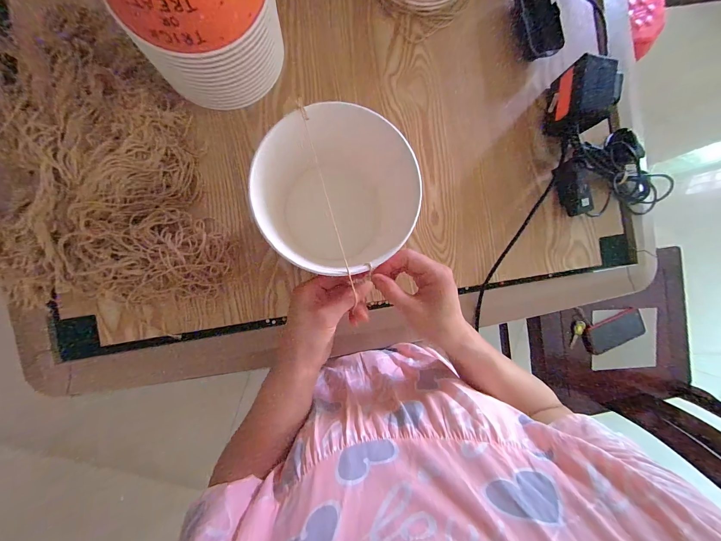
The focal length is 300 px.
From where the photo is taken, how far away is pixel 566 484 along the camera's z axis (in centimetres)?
23.4

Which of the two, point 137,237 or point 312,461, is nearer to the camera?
point 312,461

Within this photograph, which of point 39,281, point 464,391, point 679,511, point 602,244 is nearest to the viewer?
point 679,511

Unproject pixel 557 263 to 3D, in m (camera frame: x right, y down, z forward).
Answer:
(0.295, -0.011, 0.456)

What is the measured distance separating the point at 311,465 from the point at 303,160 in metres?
0.303

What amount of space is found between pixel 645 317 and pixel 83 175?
122.8 centimetres

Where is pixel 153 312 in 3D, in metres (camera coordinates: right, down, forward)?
(-0.273, 0.055, 0.402)

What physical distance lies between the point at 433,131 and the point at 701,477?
908mm

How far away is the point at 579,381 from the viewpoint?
842mm

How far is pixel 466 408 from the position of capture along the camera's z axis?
12.24 inches

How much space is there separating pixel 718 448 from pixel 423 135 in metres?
0.970

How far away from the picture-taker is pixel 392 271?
313 millimetres

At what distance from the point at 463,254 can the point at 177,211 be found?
1.264ft

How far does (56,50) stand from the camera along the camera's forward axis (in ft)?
1.191

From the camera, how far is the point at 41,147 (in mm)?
326

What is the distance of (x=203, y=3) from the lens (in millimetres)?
263

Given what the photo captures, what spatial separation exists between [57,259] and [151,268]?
98 millimetres

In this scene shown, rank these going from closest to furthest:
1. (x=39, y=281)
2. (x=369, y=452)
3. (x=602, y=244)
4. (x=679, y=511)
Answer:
(x=679, y=511), (x=369, y=452), (x=39, y=281), (x=602, y=244)

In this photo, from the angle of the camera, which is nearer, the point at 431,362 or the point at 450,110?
the point at 431,362

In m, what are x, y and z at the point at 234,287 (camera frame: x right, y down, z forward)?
(-0.170, 0.022, 0.412)

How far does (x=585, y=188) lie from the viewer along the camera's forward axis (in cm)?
43.2

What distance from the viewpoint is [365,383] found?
39.5cm

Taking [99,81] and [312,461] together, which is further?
[99,81]
